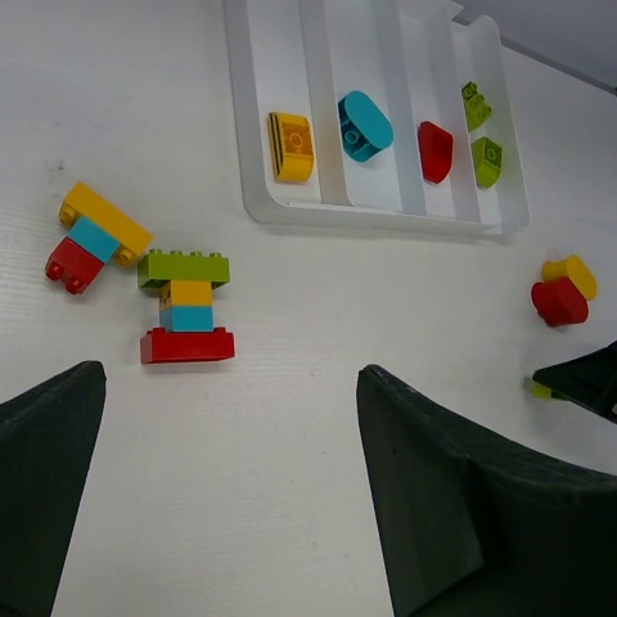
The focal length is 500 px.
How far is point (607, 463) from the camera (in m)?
0.604
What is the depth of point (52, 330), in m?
0.348
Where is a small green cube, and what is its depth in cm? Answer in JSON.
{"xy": [486, 151], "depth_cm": 56.1}
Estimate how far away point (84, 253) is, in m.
0.335
